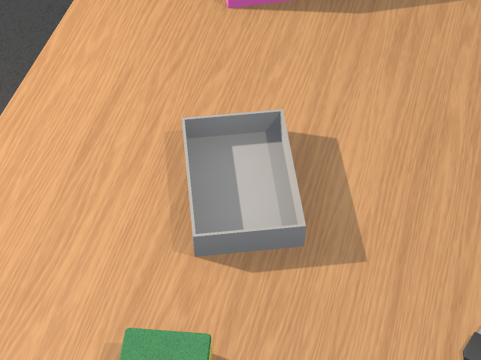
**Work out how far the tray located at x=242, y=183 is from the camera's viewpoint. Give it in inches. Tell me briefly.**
About 31.1 in.

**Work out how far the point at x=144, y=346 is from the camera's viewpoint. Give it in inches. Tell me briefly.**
About 25.8 in.

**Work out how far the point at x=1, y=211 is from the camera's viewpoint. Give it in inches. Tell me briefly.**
About 30.5 in.

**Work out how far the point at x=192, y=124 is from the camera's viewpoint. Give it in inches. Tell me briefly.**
About 31.9 in.

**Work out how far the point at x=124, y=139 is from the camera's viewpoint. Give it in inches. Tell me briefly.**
About 32.6 in.

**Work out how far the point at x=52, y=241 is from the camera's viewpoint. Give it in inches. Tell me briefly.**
About 29.7 in.

